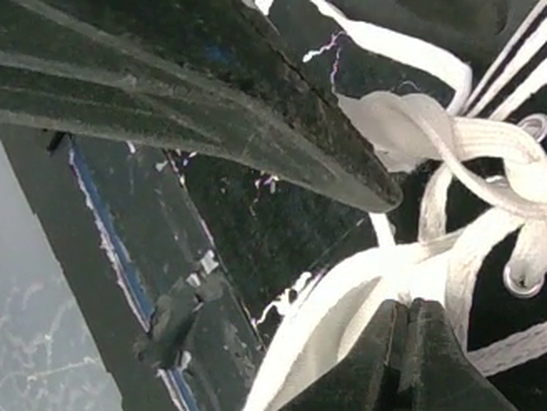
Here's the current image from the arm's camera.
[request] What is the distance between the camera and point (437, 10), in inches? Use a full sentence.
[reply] The distance from the camera to point (437, 10) is 5 inches.
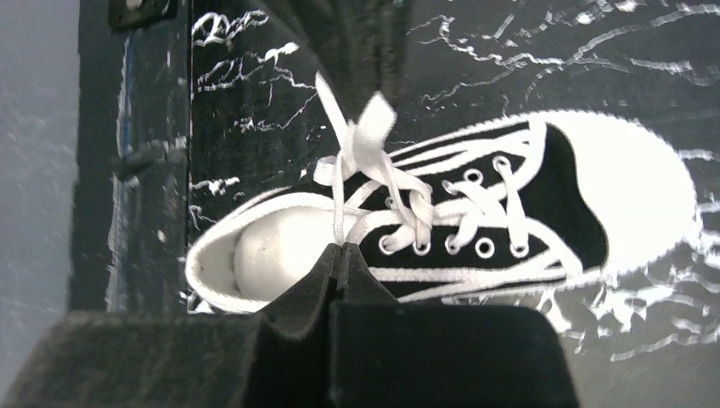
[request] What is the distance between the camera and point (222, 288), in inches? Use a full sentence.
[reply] The distance from the camera to point (222, 288) is 7 inches.
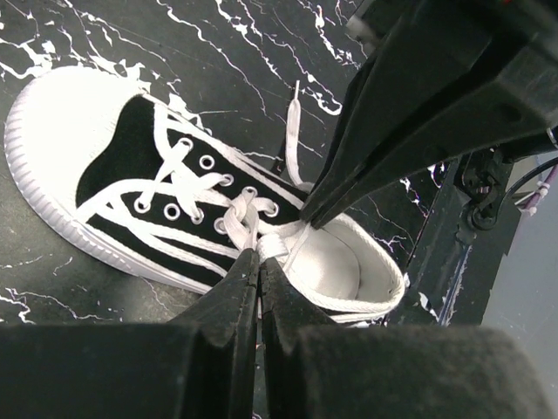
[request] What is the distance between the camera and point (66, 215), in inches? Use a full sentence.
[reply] The distance from the camera to point (66, 215) is 7 inches.
